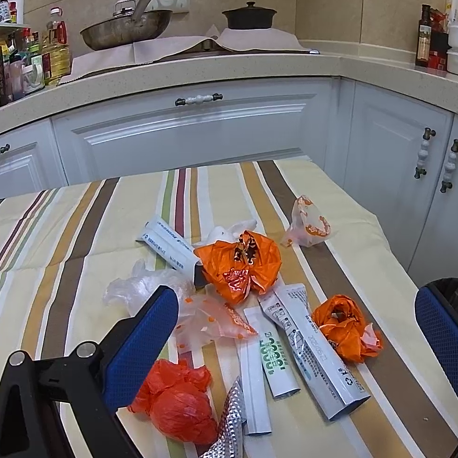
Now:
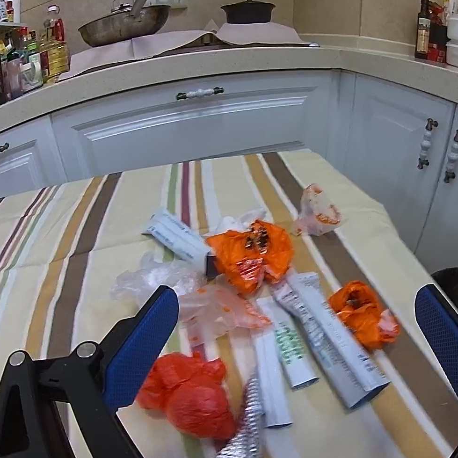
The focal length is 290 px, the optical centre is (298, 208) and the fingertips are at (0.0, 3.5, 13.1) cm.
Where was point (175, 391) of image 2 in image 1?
[159, 396]
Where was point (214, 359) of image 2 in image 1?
[200, 367]
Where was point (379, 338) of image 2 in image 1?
[361, 352]
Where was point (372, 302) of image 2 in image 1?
[355, 316]
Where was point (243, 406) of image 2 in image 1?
[225, 413]
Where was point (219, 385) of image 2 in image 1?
[202, 392]
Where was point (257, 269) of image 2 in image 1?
[244, 280]
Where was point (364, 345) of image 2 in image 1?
[345, 358]
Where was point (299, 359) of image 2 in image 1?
[281, 370]
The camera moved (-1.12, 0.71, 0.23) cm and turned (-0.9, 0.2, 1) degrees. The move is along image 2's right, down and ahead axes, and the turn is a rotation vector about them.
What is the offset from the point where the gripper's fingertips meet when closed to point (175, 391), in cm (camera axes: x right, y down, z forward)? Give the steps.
Same point in image 1: (159, 396)
Lens distortion: too large to triangulate
Depth ≈ 13.0 cm
Right of the camera ≈ -7.0 cm
Down from the camera ≈ 10.5 cm
From the fingertips = (right, down, depth) - fingertips = (-7.0, 10.5, 13.0) - (0.0, 3.5, 13.1) = (-7.0, 7.0, -0.1) cm
Between the fingers? no
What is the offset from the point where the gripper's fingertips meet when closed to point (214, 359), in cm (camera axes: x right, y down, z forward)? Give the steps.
Same point in image 1: (200, 367)
Lens distortion: too large to triangulate
Depth ≈ 17.5 cm
Right of the camera ≈ -5.8 cm
Down from the camera ≈ 10.5 cm
From the fingertips = (right, down, depth) - fingertips = (-5.8, 10.5, 17.5) - (0.0, 3.5, 13.1) = (-5.8, 7.0, 4.4) cm
Between the fingers? no
